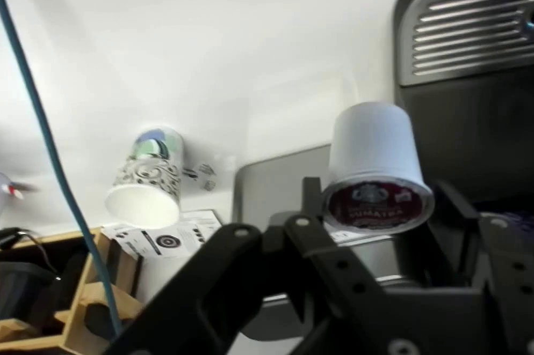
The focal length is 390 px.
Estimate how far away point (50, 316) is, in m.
0.667
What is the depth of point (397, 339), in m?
0.071
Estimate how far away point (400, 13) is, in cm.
40.0
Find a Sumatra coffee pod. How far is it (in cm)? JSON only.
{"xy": [373, 143], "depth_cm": 16.7}
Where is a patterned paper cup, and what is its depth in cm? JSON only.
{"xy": [150, 172], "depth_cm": 46.9}
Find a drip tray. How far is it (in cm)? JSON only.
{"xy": [493, 28], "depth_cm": 39.4}
